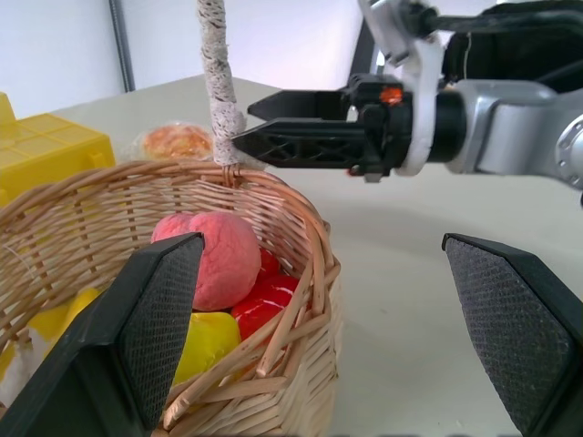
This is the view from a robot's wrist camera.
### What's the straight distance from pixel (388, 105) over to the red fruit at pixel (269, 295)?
126 mm

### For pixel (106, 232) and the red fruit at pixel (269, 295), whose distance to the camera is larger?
Pixel (106, 232)

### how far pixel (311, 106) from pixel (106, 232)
188 mm

